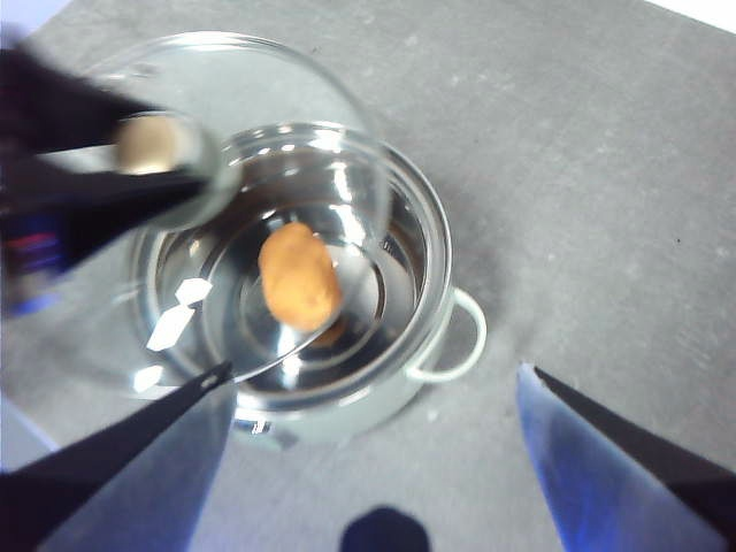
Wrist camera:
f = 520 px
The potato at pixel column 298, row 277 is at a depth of 41 cm.
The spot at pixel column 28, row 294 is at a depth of 23 cm.
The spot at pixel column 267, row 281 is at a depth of 41 cm.
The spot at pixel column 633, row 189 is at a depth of 54 cm.
